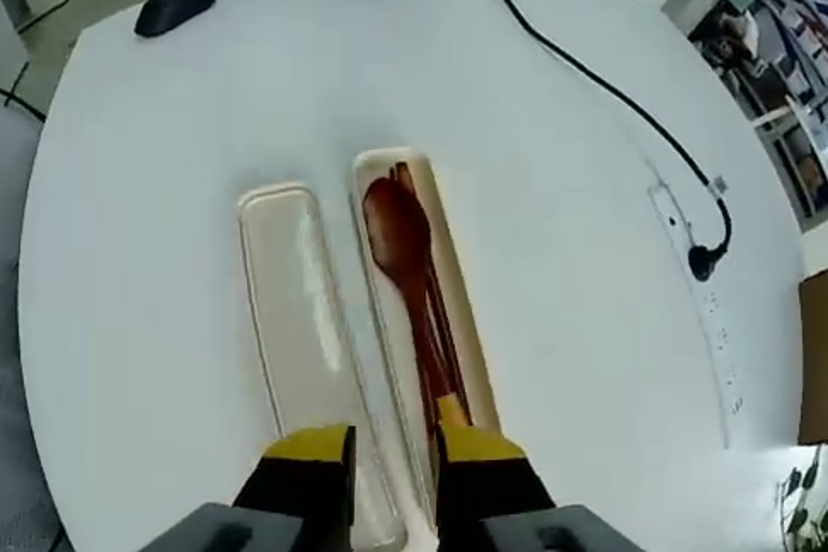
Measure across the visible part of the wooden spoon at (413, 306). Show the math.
True size: about 12.8 cm
Edge pixels: (388, 179), (431, 395)
Size in the image = sqrt((431 - 388)^2 + (395 - 179)^2) = 220 px
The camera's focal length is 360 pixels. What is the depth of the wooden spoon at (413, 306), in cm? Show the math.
Depth = focal length * true size / size in the image = 360 * 12.8 / 220 = 20.9 cm
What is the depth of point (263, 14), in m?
0.296
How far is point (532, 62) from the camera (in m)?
0.319
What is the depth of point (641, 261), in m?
0.253
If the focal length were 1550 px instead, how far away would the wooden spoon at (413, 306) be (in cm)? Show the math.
Depth = focal length * true size / size in the image = 1550 * 12.8 / 220 = 90.2 cm
